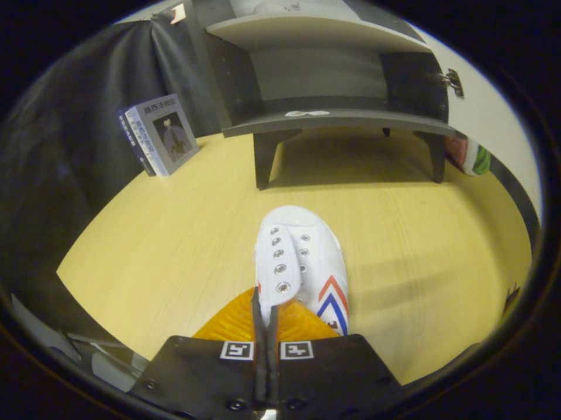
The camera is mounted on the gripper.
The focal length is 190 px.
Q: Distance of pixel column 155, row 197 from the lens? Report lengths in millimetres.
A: 353 millimetres
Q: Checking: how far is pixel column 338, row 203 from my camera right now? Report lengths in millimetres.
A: 243 millimetres
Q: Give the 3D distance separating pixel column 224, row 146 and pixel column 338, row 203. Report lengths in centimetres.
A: 39.4 centimetres
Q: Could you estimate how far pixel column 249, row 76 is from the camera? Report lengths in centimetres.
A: 29.8 centimetres
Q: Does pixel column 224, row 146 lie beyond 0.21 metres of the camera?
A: yes
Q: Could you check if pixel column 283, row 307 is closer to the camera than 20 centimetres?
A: yes
